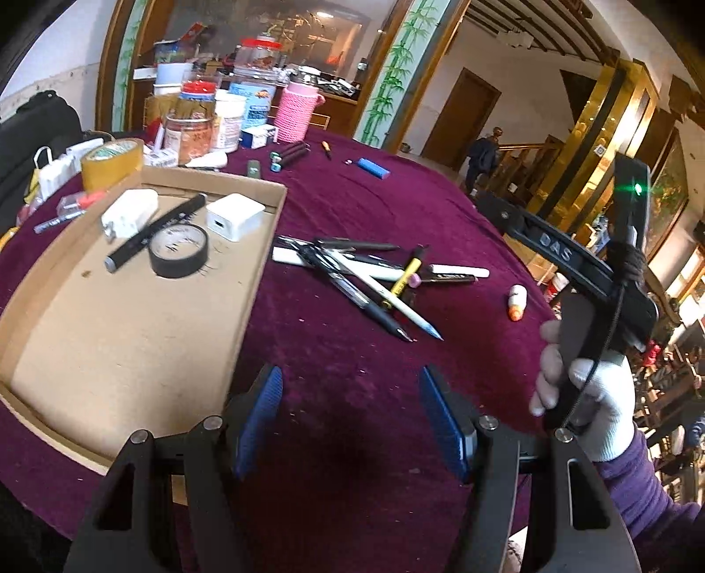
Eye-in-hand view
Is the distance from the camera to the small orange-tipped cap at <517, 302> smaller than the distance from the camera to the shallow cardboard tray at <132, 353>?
no
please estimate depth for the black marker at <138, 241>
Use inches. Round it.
8 inches
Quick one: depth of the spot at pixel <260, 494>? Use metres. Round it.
0.12 metres
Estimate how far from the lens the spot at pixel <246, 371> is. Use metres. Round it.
0.17 metres
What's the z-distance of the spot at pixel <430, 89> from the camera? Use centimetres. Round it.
343 centimetres
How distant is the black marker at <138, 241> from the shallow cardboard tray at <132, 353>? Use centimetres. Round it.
11 centimetres
